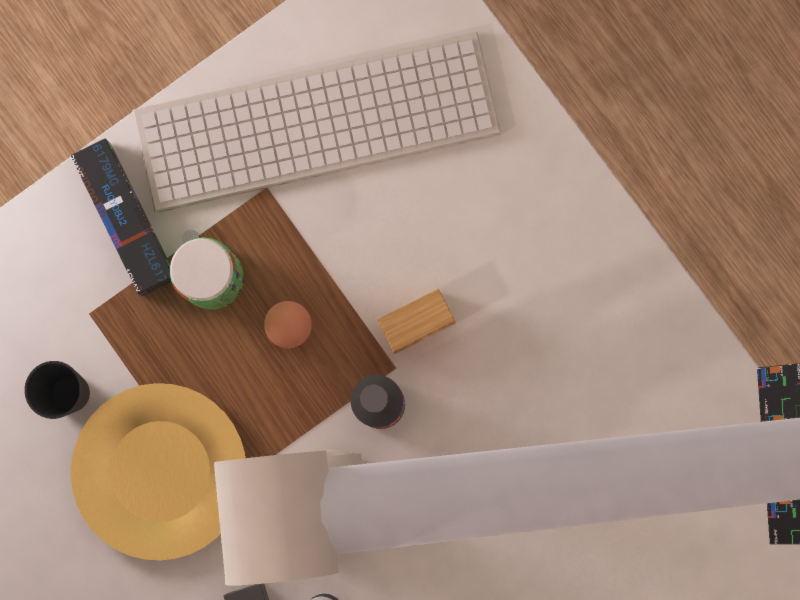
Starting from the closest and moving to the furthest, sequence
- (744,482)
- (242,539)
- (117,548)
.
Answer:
(242,539) → (744,482) → (117,548)

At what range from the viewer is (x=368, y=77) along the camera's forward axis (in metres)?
2.450

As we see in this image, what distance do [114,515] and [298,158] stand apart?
1.596 ft

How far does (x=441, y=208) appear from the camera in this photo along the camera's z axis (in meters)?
2.448

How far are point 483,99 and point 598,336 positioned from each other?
32.1 cm

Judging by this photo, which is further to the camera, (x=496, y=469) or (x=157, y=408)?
(x=157, y=408)

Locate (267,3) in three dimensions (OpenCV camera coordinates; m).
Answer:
(-0.224, -0.500, 3.378)

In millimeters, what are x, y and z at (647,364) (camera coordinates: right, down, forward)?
(300, 78, 2427)

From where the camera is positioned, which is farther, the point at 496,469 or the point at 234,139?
the point at 234,139

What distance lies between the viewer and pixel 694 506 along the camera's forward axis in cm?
175.5

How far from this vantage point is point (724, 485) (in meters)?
1.750

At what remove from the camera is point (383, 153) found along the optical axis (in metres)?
2.441

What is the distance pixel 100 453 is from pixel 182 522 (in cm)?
13.0

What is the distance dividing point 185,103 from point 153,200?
0.412ft

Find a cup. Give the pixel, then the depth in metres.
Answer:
[55, 390], 2.437 metres

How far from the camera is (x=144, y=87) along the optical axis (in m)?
3.371

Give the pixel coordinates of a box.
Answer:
(123,216)

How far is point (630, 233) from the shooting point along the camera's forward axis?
8.007 feet

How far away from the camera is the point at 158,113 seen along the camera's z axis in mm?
2449
